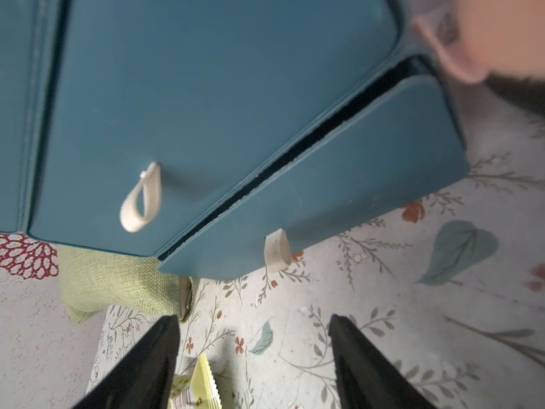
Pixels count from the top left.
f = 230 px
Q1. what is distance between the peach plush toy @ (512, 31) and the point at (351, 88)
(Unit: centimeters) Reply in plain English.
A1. roughly 3.7 cm

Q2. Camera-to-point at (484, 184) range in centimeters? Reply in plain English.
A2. 11.1 cm.

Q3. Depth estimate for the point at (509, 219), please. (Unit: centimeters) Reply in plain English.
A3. That's 10.3 cm.

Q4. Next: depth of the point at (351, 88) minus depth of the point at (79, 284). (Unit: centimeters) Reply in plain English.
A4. Around -16.4 cm, I think.

